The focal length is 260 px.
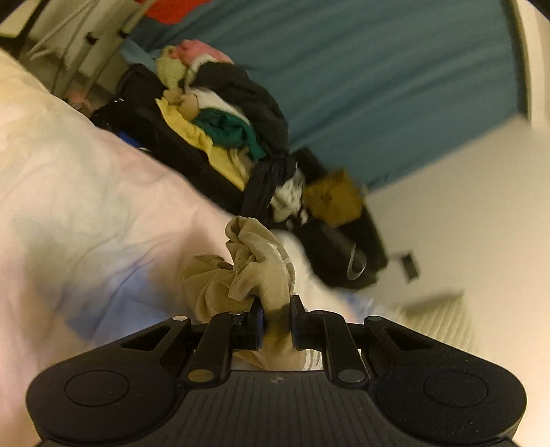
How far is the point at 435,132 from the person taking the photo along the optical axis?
53.95 inches

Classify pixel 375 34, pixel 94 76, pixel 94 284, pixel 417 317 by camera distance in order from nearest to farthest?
pixel 94 284 → pixel 94 76 → pixel 375 34 → pixel 417 317

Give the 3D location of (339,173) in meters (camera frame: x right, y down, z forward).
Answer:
(0.346, -0.398, 1.434)

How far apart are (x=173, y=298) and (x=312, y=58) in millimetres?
1274

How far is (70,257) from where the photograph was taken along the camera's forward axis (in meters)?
0.20

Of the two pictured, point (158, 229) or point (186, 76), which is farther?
point (186, 76)

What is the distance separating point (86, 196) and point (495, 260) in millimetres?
1671

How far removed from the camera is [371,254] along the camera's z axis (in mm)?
1462

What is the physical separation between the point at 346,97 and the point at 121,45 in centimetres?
113.1

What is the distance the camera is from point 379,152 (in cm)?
152.1

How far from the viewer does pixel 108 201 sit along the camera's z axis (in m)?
0.26

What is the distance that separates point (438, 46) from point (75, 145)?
5.315 feet

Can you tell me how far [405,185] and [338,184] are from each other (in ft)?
1.92

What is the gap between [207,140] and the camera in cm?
74.7

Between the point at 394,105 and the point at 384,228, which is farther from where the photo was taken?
the point at 384,228

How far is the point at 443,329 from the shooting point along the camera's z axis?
43.55 inches

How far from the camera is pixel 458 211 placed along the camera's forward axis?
1.33 m

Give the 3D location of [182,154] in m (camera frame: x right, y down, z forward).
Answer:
(-0.269, -0.245, 0.664)

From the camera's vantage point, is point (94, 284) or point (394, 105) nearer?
point (94, 284)

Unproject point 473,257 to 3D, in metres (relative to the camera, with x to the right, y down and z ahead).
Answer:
(1.110, 0.082, 1.178)

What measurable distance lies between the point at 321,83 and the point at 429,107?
2.276 ft

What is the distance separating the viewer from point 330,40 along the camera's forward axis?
0.97 metres

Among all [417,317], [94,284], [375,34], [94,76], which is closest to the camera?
[94,284]
